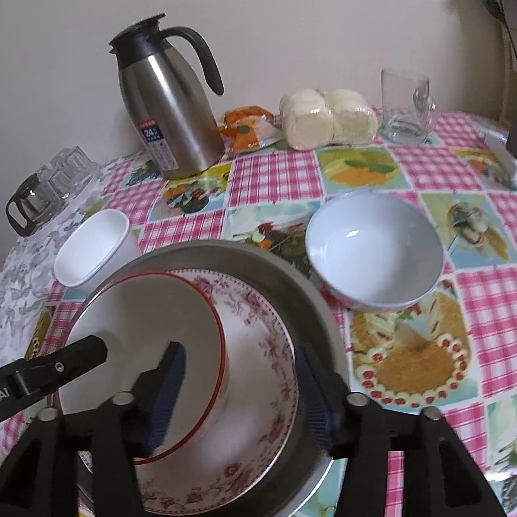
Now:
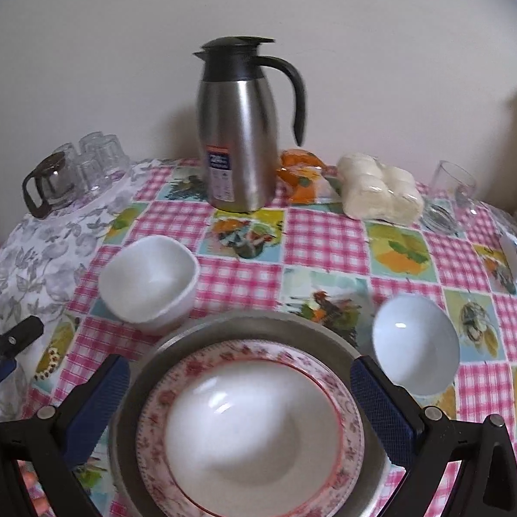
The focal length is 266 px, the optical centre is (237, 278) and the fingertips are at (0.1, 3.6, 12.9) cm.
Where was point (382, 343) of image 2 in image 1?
[334, 255]
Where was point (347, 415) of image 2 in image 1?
[277, 339]
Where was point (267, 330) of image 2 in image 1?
[183, 261]
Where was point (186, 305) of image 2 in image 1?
[122, 262]
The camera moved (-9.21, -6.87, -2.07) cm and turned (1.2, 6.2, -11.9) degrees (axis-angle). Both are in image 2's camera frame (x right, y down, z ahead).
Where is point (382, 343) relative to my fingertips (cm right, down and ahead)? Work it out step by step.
Same point in image 1: (334, 255)
Lens distortion: too large to triangulate
Depth ≈ 24.8 cm
Right of the camera ≈ 15.5 cm
Down from the camera ≈ 7.0 cm
Offset = (right, down, depth) − fingertips = (15.5, 7.0, 24.8) − (0.1, 3.6, 12.9) = (15.4, 3.4, 11.9) cm
Between the fingers? no
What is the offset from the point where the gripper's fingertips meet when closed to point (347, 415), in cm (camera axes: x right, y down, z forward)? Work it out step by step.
Same point in image 1: (277, 339)
Lens distortion: too large to triangulate
Depth ≈ 18.5 cm
Right of the camera ≈ 9.1 cm
Down from the camera ≈ 11.4 cm
Offset = (right, down, depth) − fingertips = (9.1, 11.4, 18.5) − (0.1, 3.6, 12.9) = (9.0, 7.8, 5.6) cm
Between the fingers? no
